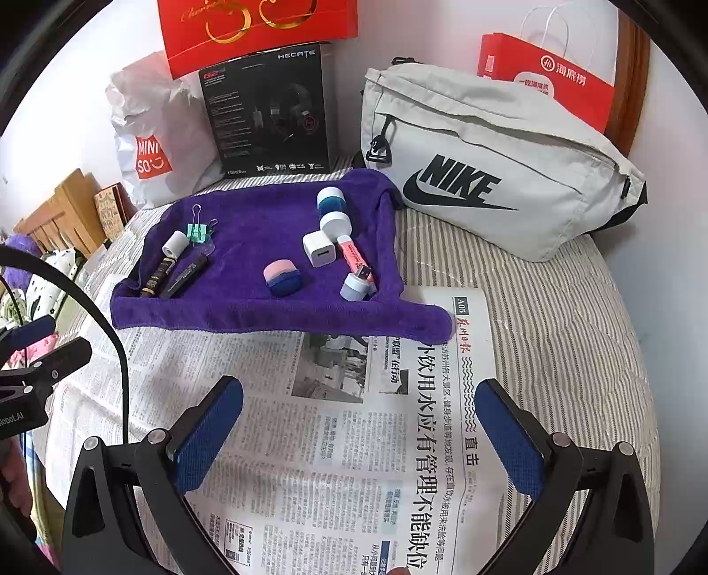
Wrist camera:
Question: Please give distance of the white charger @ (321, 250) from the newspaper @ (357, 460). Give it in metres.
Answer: 0.201 m

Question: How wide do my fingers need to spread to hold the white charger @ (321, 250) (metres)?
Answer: 0.029 m

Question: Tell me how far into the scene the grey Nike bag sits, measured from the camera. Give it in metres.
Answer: 0.248 m

